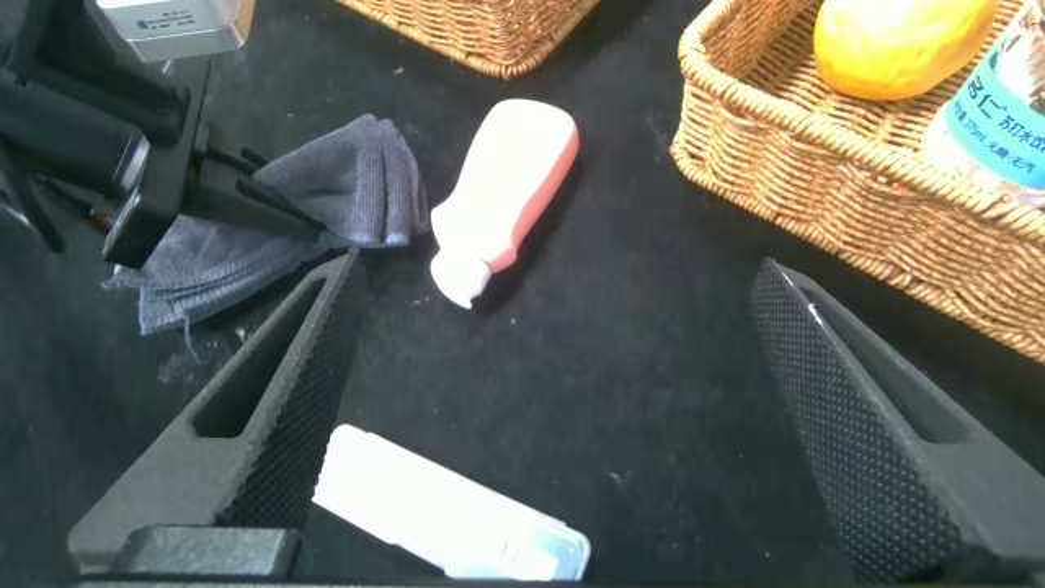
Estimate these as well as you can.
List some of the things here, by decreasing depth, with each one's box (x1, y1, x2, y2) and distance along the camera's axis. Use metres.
- pink bottle: [431, 100, 578, 309], 0.275 m
- wicker basket: [671, 0, 1045, 363], 0.221 m
- clear plastic bottle: [921, 0, 1045, 207], 0.208 m

